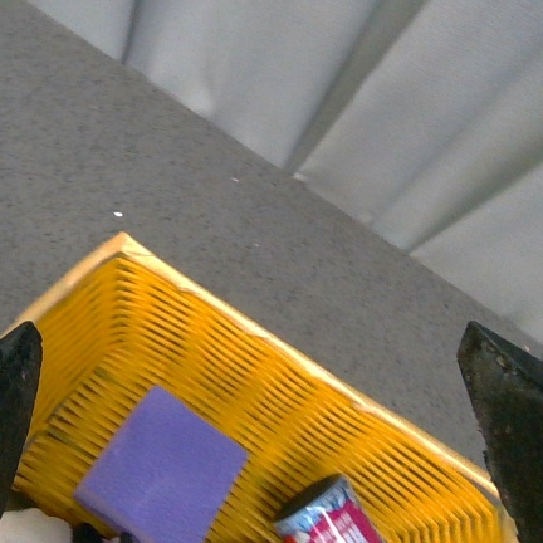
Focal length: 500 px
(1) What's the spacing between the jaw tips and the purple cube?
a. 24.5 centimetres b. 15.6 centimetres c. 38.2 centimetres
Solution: b.
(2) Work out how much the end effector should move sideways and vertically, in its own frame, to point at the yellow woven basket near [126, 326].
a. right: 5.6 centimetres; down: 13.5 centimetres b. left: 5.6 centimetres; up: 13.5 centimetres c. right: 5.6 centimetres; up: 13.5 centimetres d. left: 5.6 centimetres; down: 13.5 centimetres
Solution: d.
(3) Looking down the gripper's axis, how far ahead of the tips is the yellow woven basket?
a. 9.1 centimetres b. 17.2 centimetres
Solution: b.
